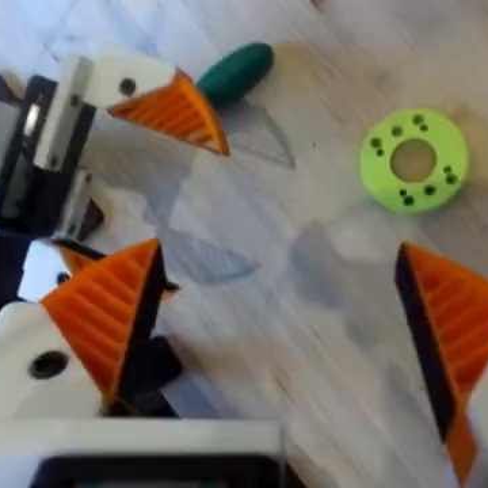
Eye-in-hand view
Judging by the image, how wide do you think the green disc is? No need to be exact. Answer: 9 cm.
